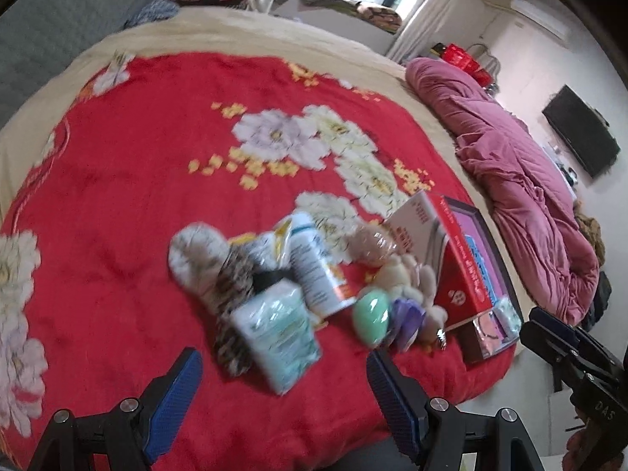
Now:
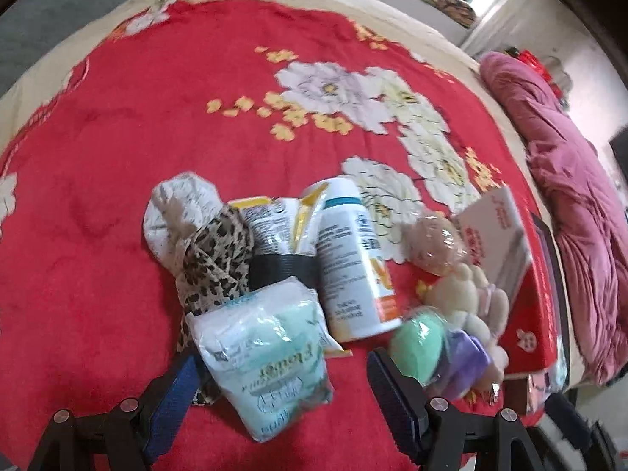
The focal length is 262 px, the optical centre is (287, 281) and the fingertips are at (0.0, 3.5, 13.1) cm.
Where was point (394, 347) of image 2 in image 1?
[354, 317]
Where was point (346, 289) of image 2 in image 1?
[315, 285]
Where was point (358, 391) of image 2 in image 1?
[338, 351]
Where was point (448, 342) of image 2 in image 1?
[392, 307]
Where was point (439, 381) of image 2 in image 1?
[391, 333]
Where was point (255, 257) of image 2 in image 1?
[254, 274]
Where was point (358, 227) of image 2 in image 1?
[315, 244]
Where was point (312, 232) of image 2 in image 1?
[286, 253]
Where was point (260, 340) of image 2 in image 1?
[275, 314]
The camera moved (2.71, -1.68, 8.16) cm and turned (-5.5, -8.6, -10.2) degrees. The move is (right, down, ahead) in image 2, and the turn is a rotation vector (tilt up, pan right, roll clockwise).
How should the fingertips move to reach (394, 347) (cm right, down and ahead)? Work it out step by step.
In image 1: (354, 317)
Lens distortion: too large to triangulate
Depth ≈ 16.1 cm
Right of the camera ≈ 7.2 cm
Down from the camera ≈ 4.4 cm
Offset = (right, down, depth) − fingertips = (7.2, 4.4, 16.1) − (0.0, 3.5, 13.1) = (7.2, 0.9, 3.0) cm
If I closed now, would that point be between the fingertips? no
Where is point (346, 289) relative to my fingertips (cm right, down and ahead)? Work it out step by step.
In image 1: (315, 285)
Lens distortion: small
With the camera's turn undone = (315, 285) rotated by (5.5, 8.6, 10.2) degrees = (357, 268)
Disparity in y = 268 − 289 = -21 px
Pixels from centre = 268 − 281 = -13 px
Depth = (focal length × move down − pixels from centre × move ahead) ÷ disparity = (262 × (-1.68) − (-13) × 8.16) ÷ (-21) = (-440.16 − (-106.08)) ÷ (-21) = -334.08 ÷ (-21) = 15.9 cm
Right of the camera = (x − centre x) × depth ÷ focal length = (346 − 287) × 15.9 ÷ 262 = 3.6 cm
Down from the camera = (y − centre y) × depth ÷ focal length = (289 − 281) × 15.9 ÷ 262 = 0.5 cm
Offset = (right, down, depth) − fingertips = (3.6, 0.5, 15.9) − (0.0, 3.5, 13.1) = (3.6, -3.0, 2.8) cm
If I closed now, would that point be between the fingertips? no
